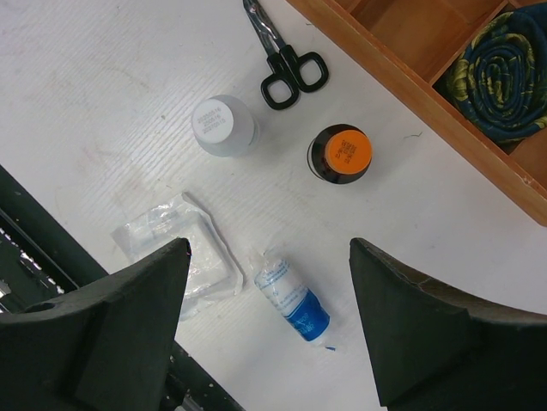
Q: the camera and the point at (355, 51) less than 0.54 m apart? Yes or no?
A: Yes.
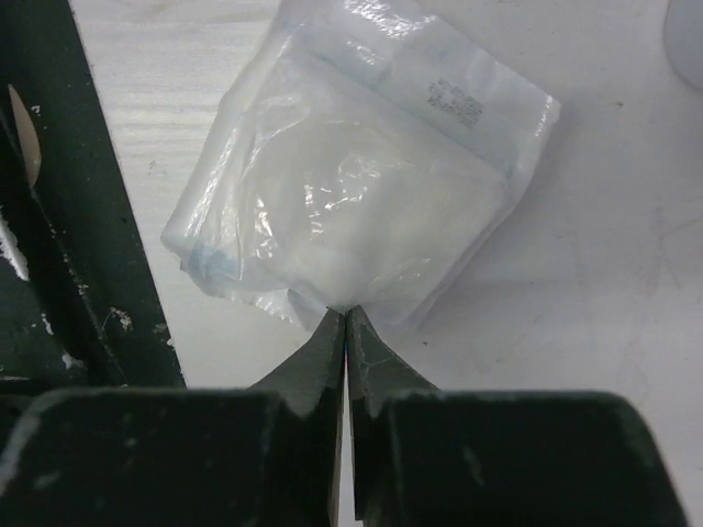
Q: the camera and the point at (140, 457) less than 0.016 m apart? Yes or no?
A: No.
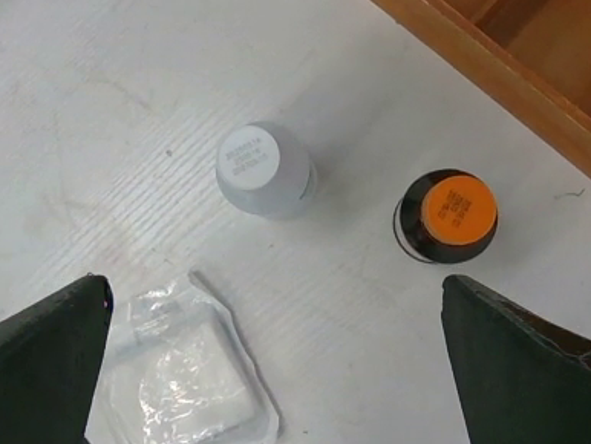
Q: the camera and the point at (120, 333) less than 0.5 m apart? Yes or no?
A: Yes.
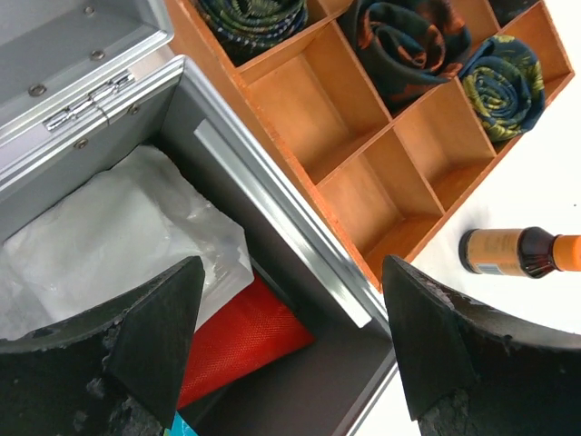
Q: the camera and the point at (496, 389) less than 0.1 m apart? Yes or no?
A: Yes.
